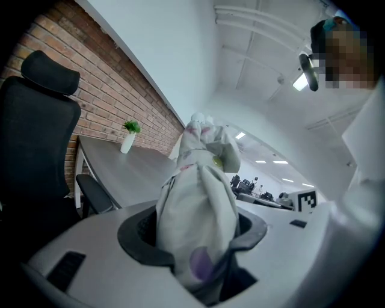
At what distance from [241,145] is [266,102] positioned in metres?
3.884

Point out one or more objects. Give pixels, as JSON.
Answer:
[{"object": "umbrella", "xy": [198, 211]}]

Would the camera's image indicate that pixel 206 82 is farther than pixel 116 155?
Yes

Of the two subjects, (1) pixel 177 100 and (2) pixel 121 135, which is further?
(1) pixel 177 100

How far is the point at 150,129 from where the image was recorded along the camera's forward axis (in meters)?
1.185

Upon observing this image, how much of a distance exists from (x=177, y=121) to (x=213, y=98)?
134.3 cm

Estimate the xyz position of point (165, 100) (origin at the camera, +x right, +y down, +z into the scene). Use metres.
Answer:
(-0.326, -0.658, 1.016)

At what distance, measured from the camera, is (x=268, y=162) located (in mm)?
4873

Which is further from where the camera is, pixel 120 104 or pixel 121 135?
pixel 121 135

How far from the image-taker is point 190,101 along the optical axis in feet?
4.819

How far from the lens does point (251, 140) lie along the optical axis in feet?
14.226

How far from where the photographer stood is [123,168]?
0.505m

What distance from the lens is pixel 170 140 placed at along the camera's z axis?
1.896 meters

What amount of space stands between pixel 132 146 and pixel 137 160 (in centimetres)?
35.5

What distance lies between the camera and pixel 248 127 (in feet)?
6.573

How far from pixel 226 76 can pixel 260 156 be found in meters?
5.333

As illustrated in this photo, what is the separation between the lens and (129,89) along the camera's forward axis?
24.50 inches

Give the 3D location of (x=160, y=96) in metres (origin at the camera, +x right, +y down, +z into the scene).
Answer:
(-0.358, -0.673, 0.940)
